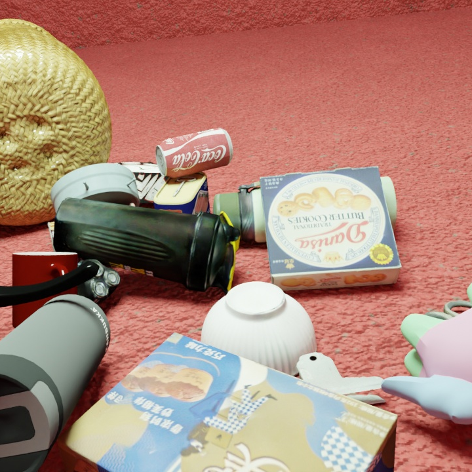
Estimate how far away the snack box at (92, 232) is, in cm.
82.5
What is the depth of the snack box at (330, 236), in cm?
72.0
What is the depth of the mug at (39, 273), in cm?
66.7
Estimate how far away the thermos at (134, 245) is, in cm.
73.4
